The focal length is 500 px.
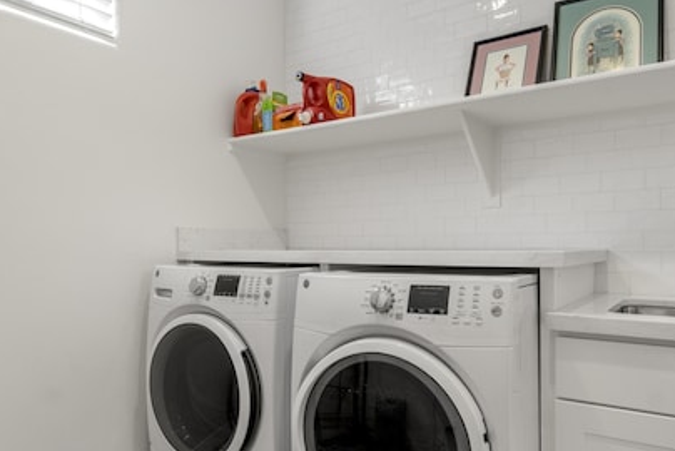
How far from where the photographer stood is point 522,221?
6.52 feet

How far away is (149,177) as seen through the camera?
2.18 metres

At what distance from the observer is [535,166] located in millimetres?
1961

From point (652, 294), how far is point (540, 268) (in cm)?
66

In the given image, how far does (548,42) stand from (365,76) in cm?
90

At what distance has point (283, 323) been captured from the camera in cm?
164

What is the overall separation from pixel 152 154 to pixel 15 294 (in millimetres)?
717

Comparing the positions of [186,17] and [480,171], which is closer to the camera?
[480,171]

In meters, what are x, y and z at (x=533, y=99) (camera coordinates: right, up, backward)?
(0.68, 0.44, -1.69)

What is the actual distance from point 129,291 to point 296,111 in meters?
1.03

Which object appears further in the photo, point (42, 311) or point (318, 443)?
point (42, 311)

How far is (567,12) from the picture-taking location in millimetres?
1860

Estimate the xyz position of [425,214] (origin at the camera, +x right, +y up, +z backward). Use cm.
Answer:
(41, 5, -228)

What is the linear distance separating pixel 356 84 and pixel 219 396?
62.3 inches

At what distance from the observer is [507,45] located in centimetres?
201

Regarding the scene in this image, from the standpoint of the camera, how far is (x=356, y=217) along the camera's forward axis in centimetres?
253

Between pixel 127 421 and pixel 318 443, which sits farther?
pixel 127 421

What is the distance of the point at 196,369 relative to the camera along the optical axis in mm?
1842

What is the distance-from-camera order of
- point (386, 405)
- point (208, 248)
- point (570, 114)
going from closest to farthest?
point (386, 405), point (570, 114), point (208, 248)

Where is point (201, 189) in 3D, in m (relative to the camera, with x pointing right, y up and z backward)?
(-0.59, 0.16, -2.37)

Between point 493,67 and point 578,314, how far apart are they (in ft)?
3.88

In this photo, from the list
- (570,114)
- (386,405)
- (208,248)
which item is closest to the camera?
(386,405)

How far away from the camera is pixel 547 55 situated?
192 centimetres
